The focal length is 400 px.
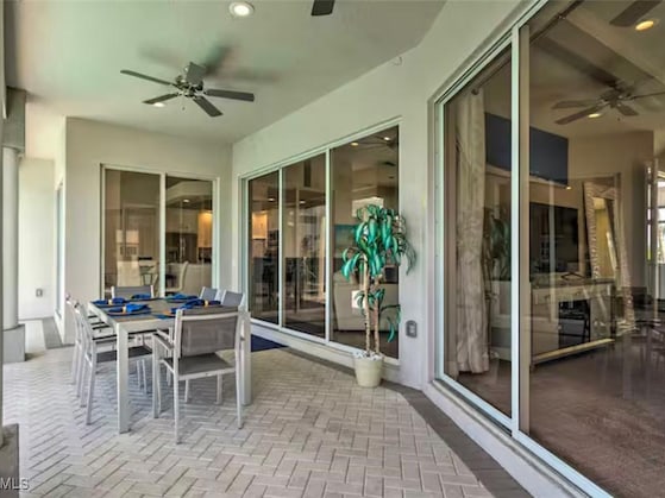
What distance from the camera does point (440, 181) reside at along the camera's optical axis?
3.60 meters

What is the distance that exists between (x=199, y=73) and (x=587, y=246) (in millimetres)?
5386

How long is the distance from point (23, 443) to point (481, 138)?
13.2ft

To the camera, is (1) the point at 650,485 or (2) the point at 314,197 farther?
(2) the point at 314,197

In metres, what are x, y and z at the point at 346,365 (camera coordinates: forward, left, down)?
(4.52, -0.16, 1.30)

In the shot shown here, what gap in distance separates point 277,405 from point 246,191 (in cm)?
447

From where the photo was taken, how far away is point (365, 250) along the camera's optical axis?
375cm

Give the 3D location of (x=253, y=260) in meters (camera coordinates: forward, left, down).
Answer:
(6.85, 1.34, 0.20)

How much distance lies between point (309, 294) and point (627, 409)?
3.67 meters

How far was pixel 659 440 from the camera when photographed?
270cm

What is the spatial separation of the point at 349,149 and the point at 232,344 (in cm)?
289

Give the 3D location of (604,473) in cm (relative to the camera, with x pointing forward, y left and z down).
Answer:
(223, -150, 124)

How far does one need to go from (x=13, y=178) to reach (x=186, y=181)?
8.05 feet

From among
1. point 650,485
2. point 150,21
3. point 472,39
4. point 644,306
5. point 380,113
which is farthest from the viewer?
point 644,306

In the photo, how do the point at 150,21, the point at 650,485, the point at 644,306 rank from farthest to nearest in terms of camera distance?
the point at 644,306
the point at 150,21
the point at 650,485

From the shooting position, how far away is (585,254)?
5.58 m

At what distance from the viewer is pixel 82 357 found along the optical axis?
138 inches

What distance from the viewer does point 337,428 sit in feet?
9.50

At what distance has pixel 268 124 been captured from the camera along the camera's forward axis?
6.04 meters

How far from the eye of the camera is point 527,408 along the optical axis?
242cm

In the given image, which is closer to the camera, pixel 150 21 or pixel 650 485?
pixel 650 485

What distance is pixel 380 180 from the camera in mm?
4907

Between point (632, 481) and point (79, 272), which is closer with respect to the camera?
point (632, 481)
